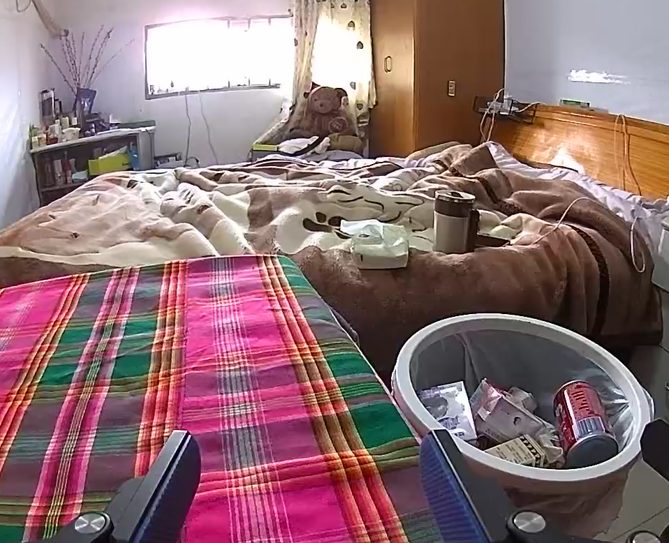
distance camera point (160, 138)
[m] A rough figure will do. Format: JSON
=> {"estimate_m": 2.6}
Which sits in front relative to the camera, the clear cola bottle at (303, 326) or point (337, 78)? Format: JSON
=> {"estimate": null}
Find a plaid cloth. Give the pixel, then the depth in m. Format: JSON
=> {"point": [179, 395], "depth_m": 0.3}
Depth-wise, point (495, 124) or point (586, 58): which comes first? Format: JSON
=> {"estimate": "point (586, 58)"}
